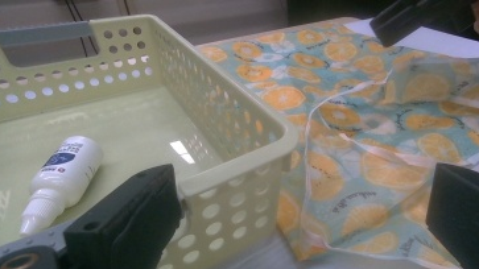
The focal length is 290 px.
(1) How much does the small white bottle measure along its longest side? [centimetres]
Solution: ~8.1 centimeters
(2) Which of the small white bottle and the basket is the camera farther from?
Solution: The basket
